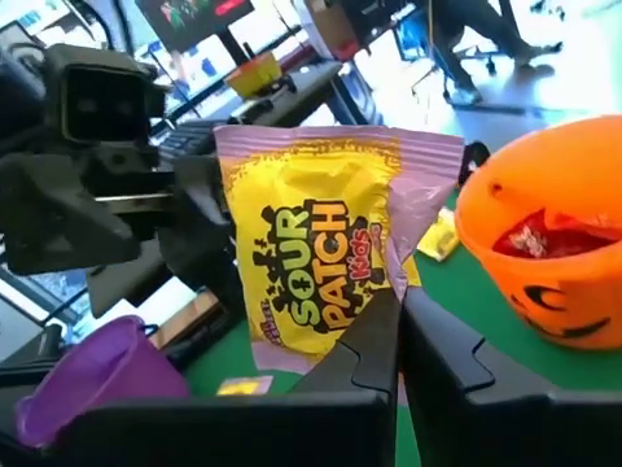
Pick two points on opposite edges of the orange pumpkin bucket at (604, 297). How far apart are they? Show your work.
Physical size ~ 19.4 cm
Opposite edges: (586, 121), (586, 348)
Size in the image = 348 - 121 = 227 px
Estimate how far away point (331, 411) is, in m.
0.034
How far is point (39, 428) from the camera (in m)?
0.467
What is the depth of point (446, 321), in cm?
8.2
